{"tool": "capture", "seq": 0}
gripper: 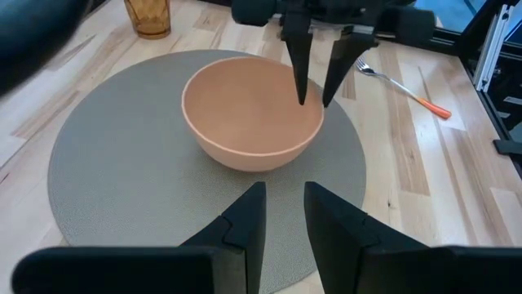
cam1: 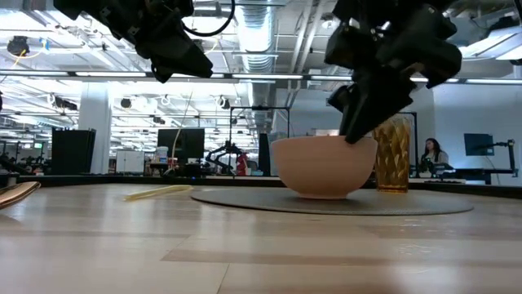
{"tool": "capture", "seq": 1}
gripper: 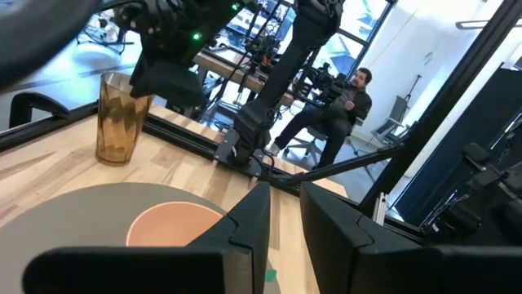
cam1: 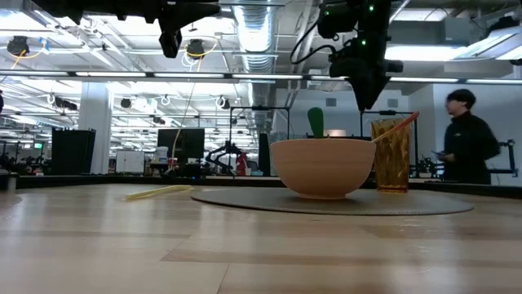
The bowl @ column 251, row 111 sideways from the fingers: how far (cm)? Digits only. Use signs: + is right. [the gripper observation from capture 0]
-2.7
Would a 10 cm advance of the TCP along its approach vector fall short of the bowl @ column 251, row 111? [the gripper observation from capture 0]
Yes.
